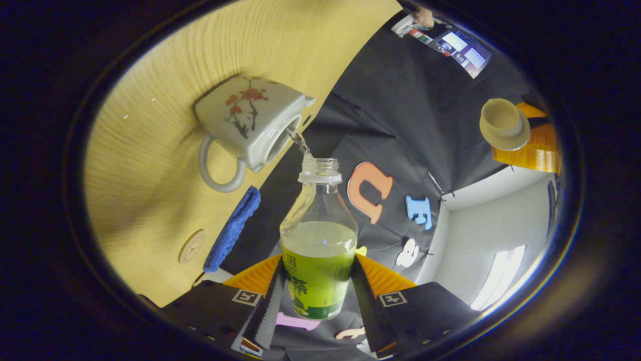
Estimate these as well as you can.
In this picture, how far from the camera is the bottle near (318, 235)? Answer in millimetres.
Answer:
Its depth is about 108 mm.
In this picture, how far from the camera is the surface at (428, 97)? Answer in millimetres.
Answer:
Its depth is about 627 mm.
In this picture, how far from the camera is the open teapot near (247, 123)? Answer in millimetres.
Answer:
Its depth is about 96 mm.
